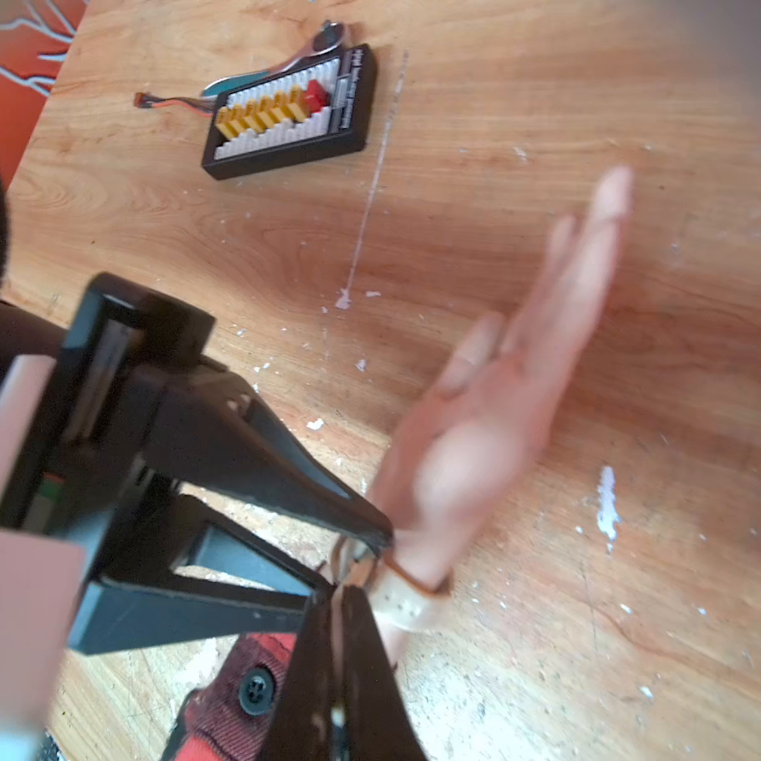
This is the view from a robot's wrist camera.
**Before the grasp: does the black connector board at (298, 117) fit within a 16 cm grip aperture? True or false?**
true

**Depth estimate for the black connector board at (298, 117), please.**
about 31.2 cm

